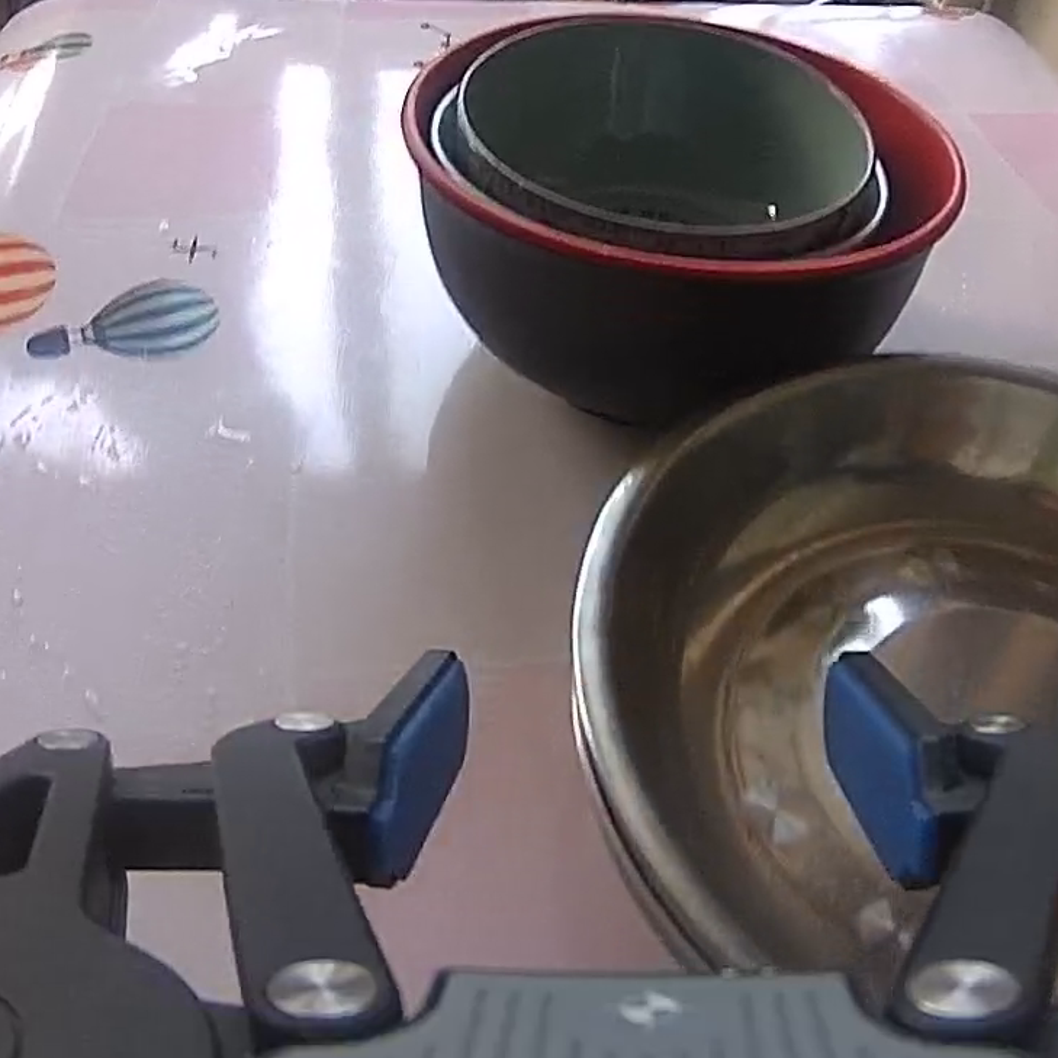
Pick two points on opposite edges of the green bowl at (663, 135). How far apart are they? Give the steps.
True size ~ 11.9 cm
Edge pixels: (454, 112), (874, 159)
Size in the image = sqrt((874 - 454)**2 + (159 - 112)**2) = 423 px
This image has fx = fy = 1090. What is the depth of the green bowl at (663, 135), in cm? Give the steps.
Depth = focal length * true size / size in the image = 1090 * 11.9 / 423 = 30.7 cm
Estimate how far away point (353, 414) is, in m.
0.312
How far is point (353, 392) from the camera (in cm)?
31.9
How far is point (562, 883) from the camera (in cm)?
21.4
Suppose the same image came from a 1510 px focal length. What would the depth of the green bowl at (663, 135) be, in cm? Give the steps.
Depth = focal length * true size / size in the image = 1510 * 11.9 / 423 = 42.5 cm
